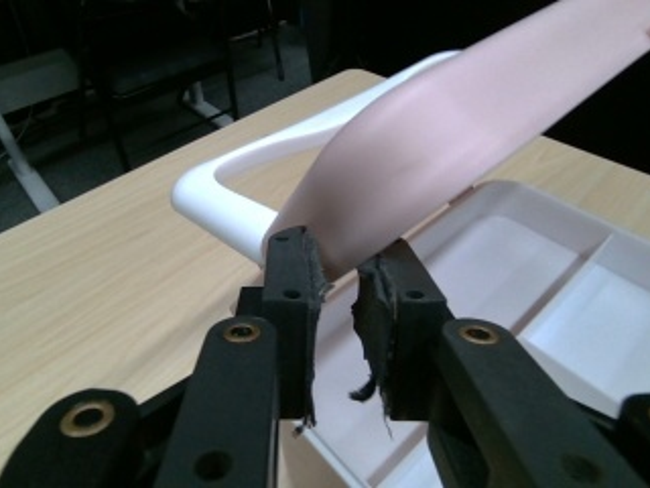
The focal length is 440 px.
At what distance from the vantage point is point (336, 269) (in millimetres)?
100

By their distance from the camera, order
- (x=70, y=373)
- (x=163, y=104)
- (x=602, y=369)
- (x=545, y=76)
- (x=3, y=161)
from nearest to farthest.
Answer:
(x=545, y=76) → (x=602, y=369) → (x=70, y=373) → (x=3, y=161) → (x=163, y=104)

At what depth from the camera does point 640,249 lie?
263 millimetres

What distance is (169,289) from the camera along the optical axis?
0.40m

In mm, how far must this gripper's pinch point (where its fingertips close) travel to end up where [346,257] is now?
18

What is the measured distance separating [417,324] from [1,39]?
6.909 feet

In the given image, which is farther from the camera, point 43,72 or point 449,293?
point 43,72

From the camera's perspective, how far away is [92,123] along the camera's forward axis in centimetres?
180.4

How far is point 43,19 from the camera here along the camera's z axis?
162.2cm

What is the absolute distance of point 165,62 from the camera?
1243mm

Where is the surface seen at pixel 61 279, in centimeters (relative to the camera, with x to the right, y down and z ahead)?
(-25.3, 3.4, 40.7)

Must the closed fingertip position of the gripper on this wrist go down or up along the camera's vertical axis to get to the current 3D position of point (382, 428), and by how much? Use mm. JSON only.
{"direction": "down", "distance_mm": 81}

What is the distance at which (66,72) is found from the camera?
1436 mm

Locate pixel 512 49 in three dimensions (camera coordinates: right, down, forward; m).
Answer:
(0.039, -0.041, 0.094)

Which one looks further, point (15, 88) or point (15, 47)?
point (15, 47)

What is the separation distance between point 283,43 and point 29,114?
132.3cm

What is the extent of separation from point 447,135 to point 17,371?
1.286 ft

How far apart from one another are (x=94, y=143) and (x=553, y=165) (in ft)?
5.57

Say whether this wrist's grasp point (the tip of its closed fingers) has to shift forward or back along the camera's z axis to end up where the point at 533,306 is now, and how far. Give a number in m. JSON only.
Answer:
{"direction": "forward", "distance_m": 0.145}

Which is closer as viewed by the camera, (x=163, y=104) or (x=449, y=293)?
(x=449, y=293)

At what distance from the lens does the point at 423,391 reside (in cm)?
8.0

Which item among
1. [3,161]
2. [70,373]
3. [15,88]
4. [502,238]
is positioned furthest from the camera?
[3,161]

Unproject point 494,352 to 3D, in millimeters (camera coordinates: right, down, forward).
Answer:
(25, 16, 67)

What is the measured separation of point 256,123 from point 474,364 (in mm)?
593

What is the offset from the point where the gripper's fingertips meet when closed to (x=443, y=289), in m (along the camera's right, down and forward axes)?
(0.069, 0.020, 0.158)

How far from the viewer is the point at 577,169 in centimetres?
53.0

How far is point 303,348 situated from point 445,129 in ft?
0.16
